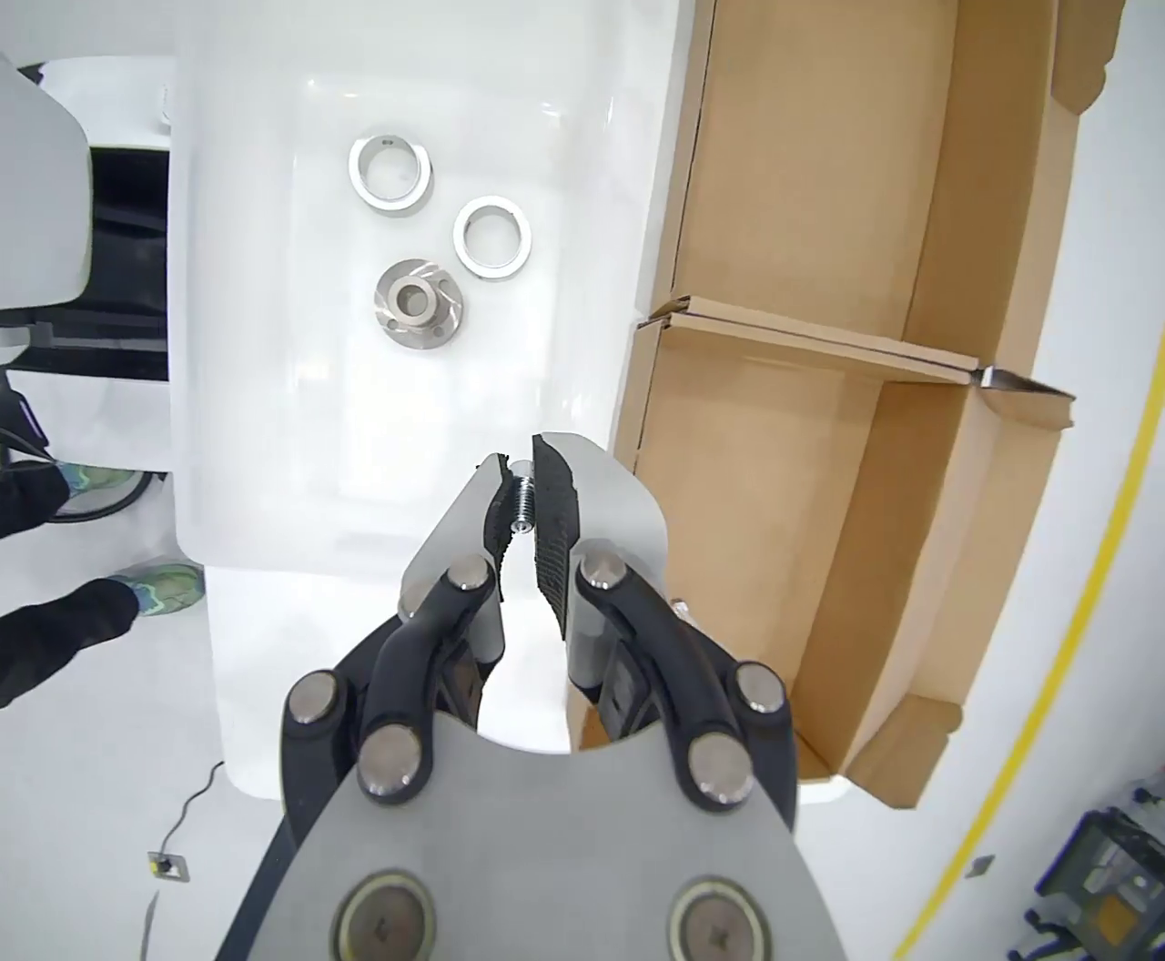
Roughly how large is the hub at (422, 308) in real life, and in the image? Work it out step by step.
True size ≈ 5.8 cm
Endpoints: (385, 271), (451, 337)
Size in the image = √((451 - 385)² + (337 - 271)²) = 93 px
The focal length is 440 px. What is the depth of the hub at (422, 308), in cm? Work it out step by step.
Distance = focal length × true size / size in the image = 440 × 5.8 / 93 = 27.4 cm
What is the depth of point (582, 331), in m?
0.303
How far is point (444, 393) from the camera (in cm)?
30.4
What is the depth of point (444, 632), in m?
0.076
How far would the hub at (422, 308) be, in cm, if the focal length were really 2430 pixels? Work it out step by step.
Distance = focal length × true size / size in the image = 2430 × 5.8 / 93 = 151.5 cm
